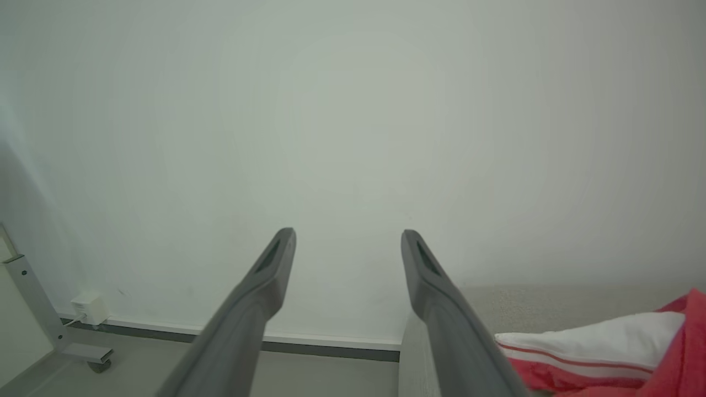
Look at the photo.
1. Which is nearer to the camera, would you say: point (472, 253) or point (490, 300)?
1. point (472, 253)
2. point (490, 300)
2
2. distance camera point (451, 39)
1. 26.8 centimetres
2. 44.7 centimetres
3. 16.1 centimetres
2
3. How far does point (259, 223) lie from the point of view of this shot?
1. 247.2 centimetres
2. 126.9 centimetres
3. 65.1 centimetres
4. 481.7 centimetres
3
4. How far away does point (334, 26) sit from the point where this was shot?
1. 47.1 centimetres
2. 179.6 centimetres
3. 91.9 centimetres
1
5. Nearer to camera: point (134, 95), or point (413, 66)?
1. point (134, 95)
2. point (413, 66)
2
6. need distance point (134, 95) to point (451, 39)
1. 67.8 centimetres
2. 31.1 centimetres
1
